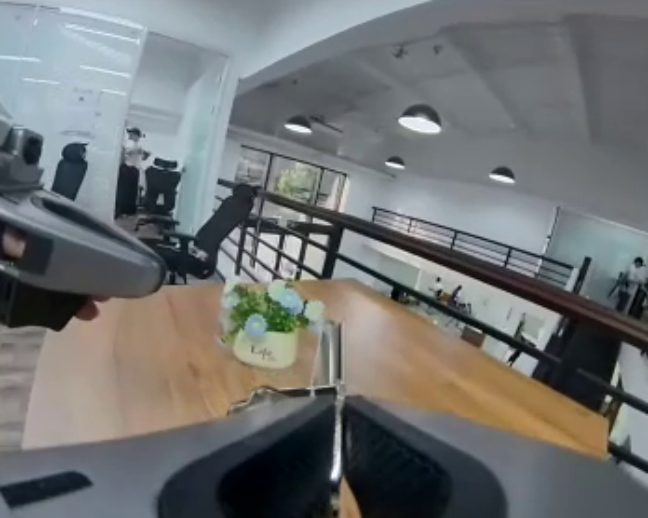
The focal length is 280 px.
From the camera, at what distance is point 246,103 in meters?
5.243

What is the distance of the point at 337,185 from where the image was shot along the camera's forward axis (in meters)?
6.829

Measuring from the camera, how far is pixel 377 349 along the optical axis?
661mm

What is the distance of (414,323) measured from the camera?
85.1cm

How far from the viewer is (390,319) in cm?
84.7

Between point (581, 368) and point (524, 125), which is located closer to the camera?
point (581, 368)

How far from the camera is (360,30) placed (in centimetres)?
147.5

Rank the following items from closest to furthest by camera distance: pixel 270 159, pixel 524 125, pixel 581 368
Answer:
1. pixel 581 368
2. pixel 524 125
3. pixel 270 159

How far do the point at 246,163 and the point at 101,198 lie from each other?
3736 millimetres

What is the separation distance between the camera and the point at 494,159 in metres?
5.073

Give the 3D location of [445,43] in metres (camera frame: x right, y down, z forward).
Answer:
(1.544, -2.791, 2.909)

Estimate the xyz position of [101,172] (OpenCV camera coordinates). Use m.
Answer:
(-2.405, -0.927, 2.534)

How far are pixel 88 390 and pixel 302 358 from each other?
38.7 centimetres

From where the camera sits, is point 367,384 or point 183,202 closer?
point 367,384

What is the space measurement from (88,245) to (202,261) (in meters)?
2.048

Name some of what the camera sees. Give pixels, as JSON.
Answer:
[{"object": "thin blade", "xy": [324, 349]}]

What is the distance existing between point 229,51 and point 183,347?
339.2 centimetres

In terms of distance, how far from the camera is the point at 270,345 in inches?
19.52
